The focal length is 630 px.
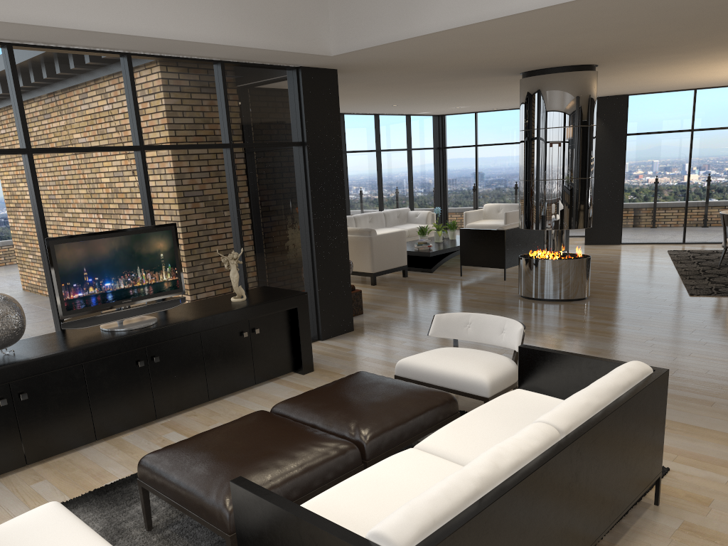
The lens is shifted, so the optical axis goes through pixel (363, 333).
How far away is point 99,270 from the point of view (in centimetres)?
449

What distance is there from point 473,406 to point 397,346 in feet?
5.75

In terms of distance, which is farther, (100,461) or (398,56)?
(398,56)

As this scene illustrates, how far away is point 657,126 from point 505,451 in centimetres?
1122

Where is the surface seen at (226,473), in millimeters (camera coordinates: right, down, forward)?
(-632, 644, 2885)

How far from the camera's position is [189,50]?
16.1ft

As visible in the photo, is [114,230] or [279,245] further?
[279,245]

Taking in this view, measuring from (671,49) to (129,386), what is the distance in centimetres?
607

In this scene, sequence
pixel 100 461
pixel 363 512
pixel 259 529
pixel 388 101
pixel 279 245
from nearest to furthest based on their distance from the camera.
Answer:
1. pixel 259 529
2. pixel 363 512
3. pixel 100 461
4. pixel 279 245
5. pixel 388 101

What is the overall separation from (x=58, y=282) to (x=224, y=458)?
2124 millimetres

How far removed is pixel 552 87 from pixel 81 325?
225 inches

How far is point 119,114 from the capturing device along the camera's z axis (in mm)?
4917

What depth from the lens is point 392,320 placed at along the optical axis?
738 centimetres

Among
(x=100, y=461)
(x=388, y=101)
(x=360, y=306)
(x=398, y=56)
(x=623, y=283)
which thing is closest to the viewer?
(x=100, y=461)

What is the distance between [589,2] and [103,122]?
3.59 meters

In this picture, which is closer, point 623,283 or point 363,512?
point 363,512

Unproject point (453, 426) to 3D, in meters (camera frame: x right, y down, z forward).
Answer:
(0.45, 0.47, 3.14)

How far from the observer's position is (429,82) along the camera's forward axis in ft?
25.7

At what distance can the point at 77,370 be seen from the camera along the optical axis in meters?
4.26

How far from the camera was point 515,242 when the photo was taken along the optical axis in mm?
9401

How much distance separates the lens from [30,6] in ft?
12.4

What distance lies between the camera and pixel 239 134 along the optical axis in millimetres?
5725

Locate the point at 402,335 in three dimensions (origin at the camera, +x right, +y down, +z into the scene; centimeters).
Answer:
(41, 3, 673)
